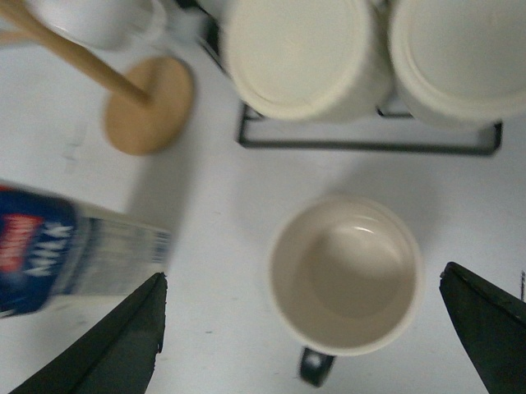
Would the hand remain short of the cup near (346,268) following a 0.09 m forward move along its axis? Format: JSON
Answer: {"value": true}
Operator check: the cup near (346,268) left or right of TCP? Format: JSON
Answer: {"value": "right"}
